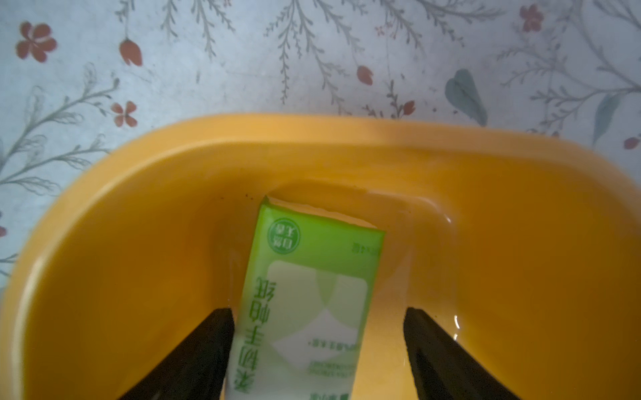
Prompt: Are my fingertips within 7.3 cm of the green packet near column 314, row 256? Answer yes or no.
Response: yes

